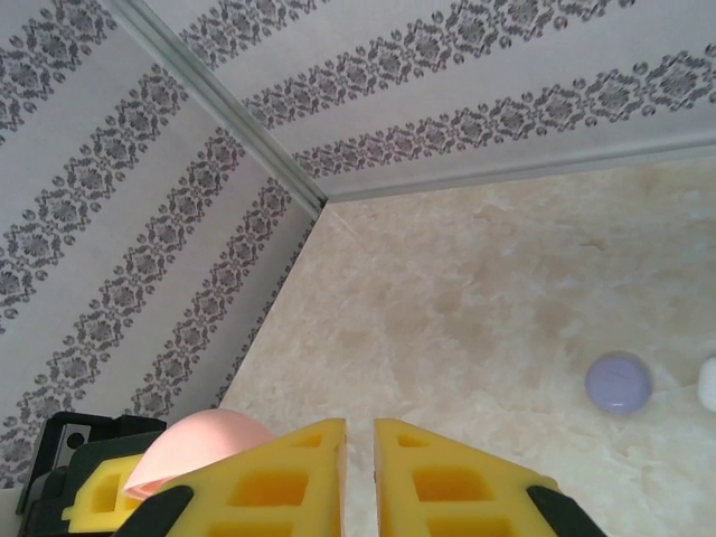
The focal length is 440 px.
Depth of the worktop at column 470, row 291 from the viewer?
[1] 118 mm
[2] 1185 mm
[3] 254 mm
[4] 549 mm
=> [4]
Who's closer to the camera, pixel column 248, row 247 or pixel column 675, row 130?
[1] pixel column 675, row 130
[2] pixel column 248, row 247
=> [1]
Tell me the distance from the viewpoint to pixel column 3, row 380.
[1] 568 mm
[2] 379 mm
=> [1]
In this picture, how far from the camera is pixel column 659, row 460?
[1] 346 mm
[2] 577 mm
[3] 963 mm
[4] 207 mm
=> [1]
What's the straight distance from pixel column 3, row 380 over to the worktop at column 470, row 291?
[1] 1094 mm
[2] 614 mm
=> [2]
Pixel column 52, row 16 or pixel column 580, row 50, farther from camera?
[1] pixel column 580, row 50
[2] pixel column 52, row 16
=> [2]
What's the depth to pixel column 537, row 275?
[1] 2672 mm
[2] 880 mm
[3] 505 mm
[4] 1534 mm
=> [3]
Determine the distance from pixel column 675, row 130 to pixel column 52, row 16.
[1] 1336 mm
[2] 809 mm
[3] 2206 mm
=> [2]
